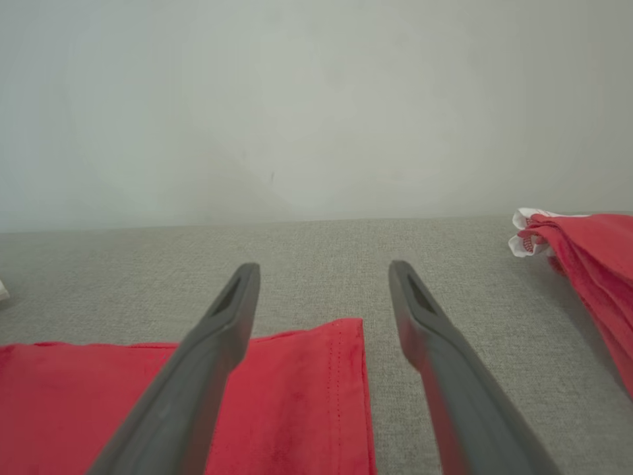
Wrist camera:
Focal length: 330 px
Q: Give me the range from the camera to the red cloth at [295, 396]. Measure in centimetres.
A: 16.0 cm.
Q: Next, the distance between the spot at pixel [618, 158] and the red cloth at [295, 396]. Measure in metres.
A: 0.527 m.
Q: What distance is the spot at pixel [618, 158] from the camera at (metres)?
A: 0.415 m.
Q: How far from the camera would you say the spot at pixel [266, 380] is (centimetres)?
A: 17.0 cm.
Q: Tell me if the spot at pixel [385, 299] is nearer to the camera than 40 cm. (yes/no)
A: Yes.
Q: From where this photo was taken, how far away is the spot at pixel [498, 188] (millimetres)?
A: 455 mm.
